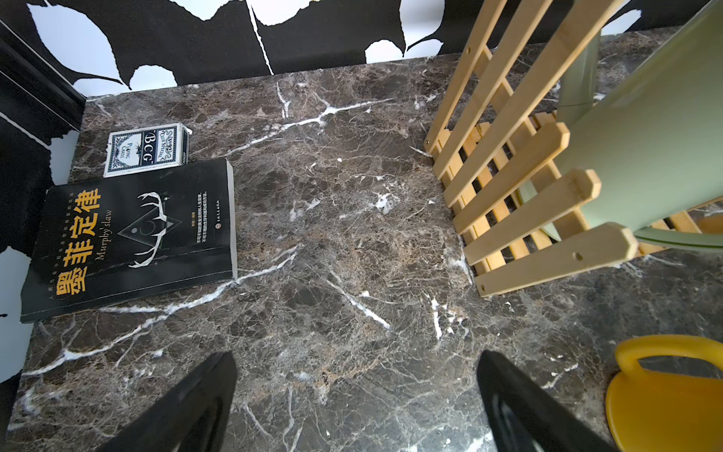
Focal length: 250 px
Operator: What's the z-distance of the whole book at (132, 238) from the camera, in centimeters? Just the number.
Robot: 28.6
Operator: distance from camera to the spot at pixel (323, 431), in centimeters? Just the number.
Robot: 24.0
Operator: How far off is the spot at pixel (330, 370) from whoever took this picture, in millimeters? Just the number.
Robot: 259
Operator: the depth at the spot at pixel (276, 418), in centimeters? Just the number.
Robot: 24.3
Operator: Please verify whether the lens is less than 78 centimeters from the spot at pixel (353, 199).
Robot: Yes.
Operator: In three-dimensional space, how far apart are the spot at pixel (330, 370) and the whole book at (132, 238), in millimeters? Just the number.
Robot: 259
